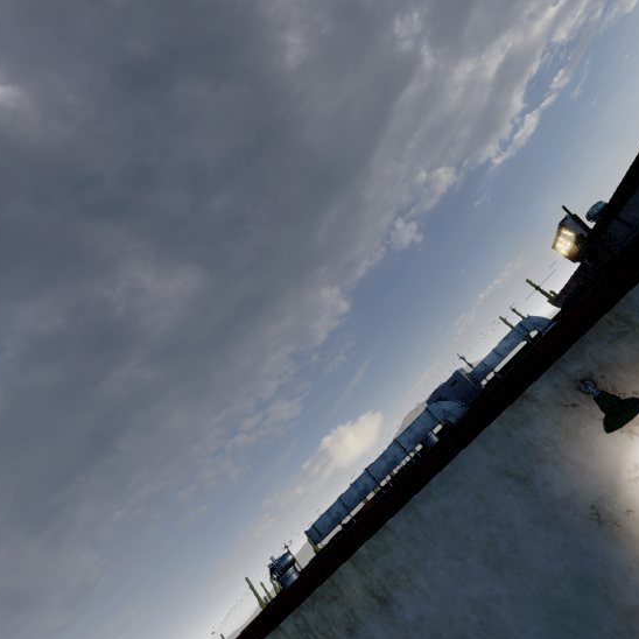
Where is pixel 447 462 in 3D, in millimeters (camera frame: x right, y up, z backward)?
(1599, -1767, -4548)

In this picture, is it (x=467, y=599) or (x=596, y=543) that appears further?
(x=467, y=599)

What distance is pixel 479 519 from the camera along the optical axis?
439 cm

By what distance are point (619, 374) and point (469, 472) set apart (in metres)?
1.98

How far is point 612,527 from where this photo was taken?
3.76 metres

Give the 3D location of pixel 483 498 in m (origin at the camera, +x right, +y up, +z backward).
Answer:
(1.98, -2.14, -4.38)

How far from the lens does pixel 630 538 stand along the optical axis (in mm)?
3681

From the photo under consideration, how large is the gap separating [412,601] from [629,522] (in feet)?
8.87

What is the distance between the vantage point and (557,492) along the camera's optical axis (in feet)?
13.2

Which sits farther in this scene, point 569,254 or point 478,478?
point 569,254

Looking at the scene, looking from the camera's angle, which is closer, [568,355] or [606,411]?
[606,411]

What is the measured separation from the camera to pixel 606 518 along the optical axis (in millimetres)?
3784

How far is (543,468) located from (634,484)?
32.2 inches

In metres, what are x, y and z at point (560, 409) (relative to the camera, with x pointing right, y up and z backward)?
(2.70, -1.01, -4.03)

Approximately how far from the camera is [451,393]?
10814 millimetres

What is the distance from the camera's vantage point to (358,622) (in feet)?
16.7

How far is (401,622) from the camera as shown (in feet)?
15.7

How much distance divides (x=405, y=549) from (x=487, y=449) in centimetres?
174

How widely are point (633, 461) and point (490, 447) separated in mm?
1372

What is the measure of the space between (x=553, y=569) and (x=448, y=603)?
133 cm

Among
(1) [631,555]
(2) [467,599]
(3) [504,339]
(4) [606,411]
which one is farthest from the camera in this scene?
(3) [504,339]

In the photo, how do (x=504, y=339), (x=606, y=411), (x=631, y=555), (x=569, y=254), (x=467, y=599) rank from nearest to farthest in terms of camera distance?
(x=606, y=411) → (x=631, y=555) → (x=467, y=599) → (x=504, y=339) → (x=569, y=254)

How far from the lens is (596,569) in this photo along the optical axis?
3.81 meters
